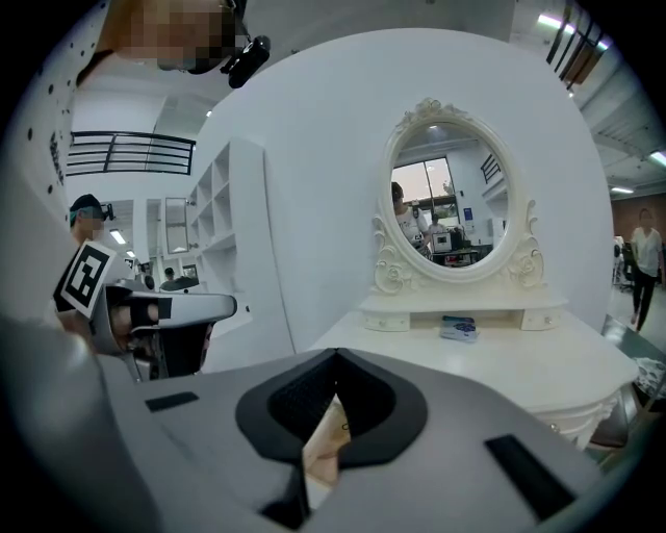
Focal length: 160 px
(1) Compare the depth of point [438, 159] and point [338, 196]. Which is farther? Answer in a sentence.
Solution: It would be point [338, 196].
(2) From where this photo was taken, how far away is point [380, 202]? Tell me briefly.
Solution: Depth: 22.1in.
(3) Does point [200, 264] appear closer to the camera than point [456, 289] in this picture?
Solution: No
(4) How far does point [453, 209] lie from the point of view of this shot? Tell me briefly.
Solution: 19.0in or so.
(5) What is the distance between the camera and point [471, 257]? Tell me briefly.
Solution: Depth: 18.1in.
